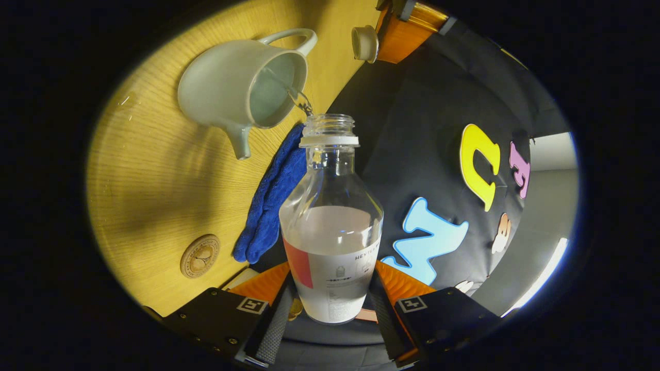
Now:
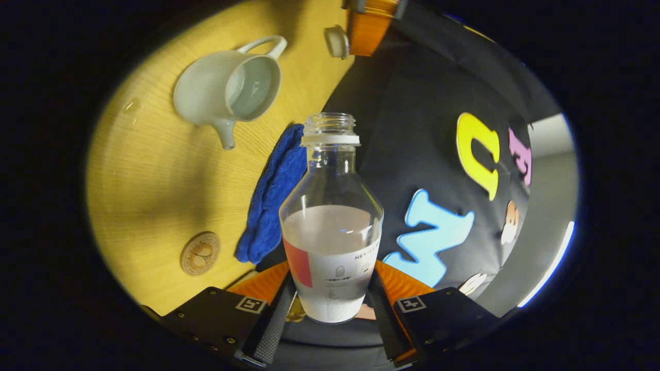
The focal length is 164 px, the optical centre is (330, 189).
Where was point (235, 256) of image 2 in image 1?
[232, 255]
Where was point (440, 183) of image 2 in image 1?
[439, 192]
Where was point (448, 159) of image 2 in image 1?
[449, 169]
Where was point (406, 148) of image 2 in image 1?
[409, 155]
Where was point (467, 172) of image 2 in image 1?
[466, 183]
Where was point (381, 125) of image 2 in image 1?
[387, 130]
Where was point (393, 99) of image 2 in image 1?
[401, 105]
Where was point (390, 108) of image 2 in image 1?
[397, 113]
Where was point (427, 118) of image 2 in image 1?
[433, 127]
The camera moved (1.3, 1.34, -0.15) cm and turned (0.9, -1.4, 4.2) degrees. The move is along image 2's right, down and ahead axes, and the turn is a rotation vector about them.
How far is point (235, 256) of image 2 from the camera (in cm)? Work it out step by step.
Match in image 1: (232, 255)
Lens distortion: too large to triangulate
Depth by eye: about 23.5 cm
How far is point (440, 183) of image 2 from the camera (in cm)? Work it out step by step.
Match in image 1: (439, 192)
Lens distortion: too large to triangulate
Depth by eye: about 42.0 cm
